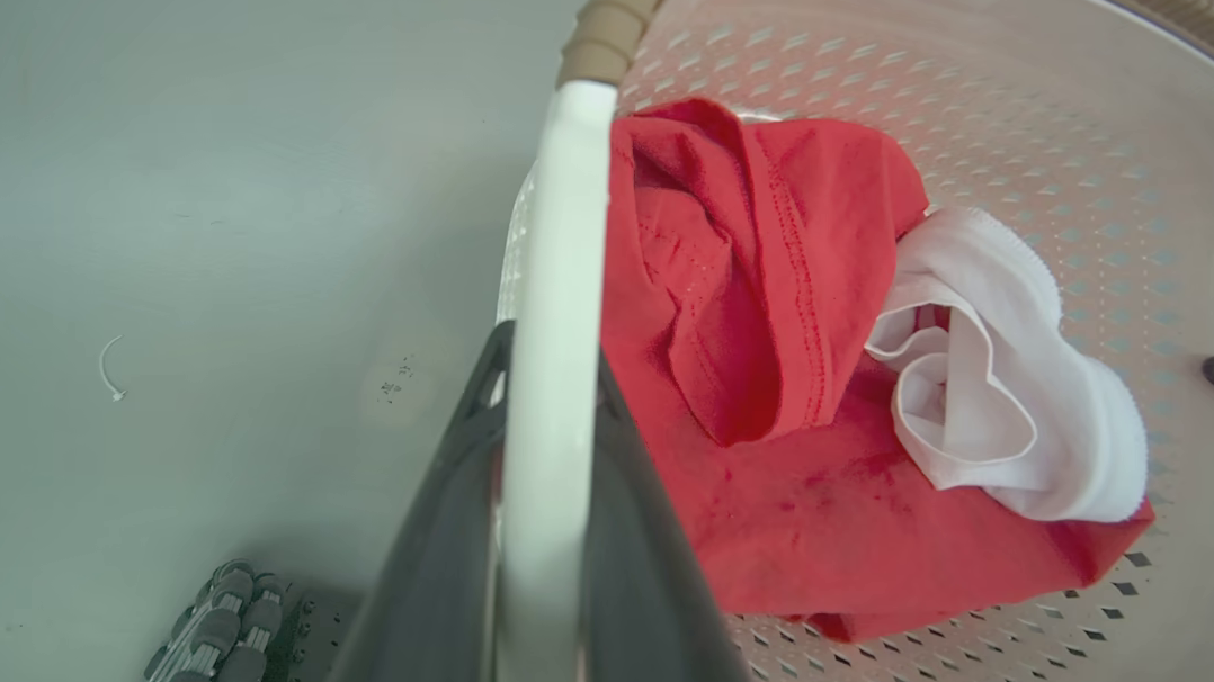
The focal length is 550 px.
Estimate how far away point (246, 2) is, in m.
0.324
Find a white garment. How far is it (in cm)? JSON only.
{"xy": [997, 396], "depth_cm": 18.3}
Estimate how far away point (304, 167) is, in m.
0.347
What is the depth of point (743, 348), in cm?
17.6
